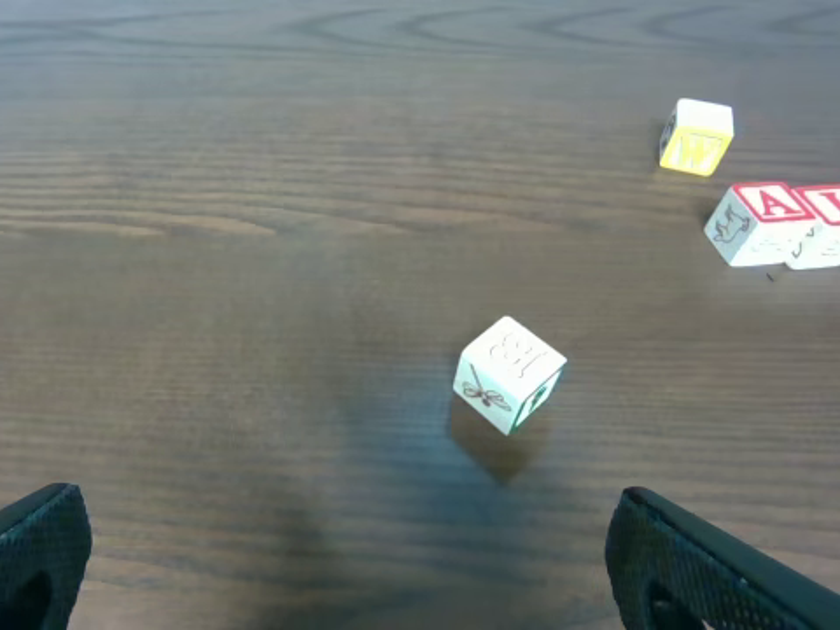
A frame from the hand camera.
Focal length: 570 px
Must the jaws be moved left so they line up with the pale block at (762, 221)? Write 1 for yes and 0 for no. -> 0
The pale block at (762, 221): still ahead of the fingertips after they advance 33 centimetres in the direction they face? Write 1 for yes and 0 for no. -> 0
